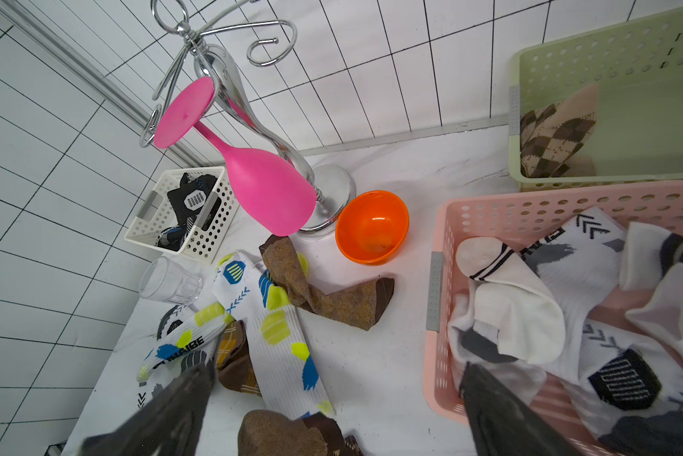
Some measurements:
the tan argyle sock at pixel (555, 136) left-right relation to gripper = right
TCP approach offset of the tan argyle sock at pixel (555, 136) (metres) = 0.240
